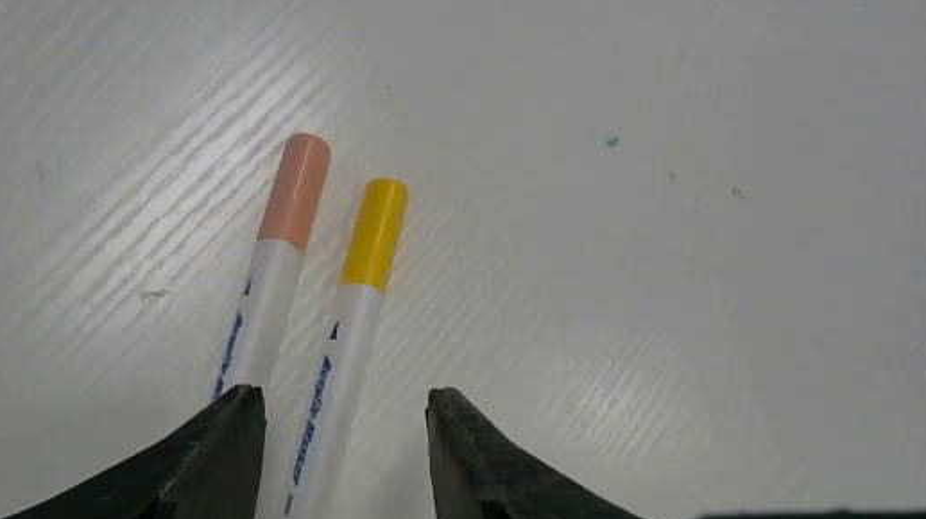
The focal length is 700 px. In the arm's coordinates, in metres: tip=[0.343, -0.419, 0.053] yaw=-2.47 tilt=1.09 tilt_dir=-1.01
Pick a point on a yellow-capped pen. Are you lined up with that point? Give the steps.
Yellow-capped pen: at (335, 376)
Going straight down, the gripper lands at: (325, 408)
Offset right in the image ≈ 0.003 m
Offset up in the image ≈ 0.008 m
Image right, in the arm's axes = (cos(yaw), sin(yaw)) = (cos(-2.47), sin(-2.47)) = (-0.783, -0.622)
Image up, in the arm's axes = (-sin(yaw), cos(yaw)) = (0.622, -0.783)
Move = offset right · image right + offset up · image up = 0.003 · (-0.783, -0.622) + 0.008 · (0.622, -0.783) = (0.003, -0.008) m
Target = tip + move = (0.343, -0.419) + (0.003, -0.008) = (0.346, -0.427) m
Distance to move = √(0.003² + (-0.008)²) = 0.009 m
Lined up (within 0.02 m)? 0.009 < 0.02, so yes
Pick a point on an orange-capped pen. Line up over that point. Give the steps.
Orange-capped pen: at (274, 260)
Going straight down, the gripper lands at: (325, 408)
Offset right in the image ≈ -0.014 m
Offset up in the image ≈ 0.038 m
Image right, in the arm's axes = (cos(yaw), sin(yaw)) = (cos(-2.47), sin(-2.47)) = (-0.783, -0.622)
Image up, in the arm's axes = (-sin(yaw), cos(yaw)) = (0.622, -0.783)
Move = offset right · image right + offset up · image up = -0.014 · (-0.783, -0.622) + 0.038 · (0.622, -0.783) = (0.035, -0.021) m
Target = tip + move = (0.343, -0.419) + (0.035, -0.021) = (0.378, -0.440) m
Distance to move = √(0.035² + (-0.021)²) = 0.041 m
Lined up to begin with (within 0.02 m)? 0.041 ≥ 0.02, so no
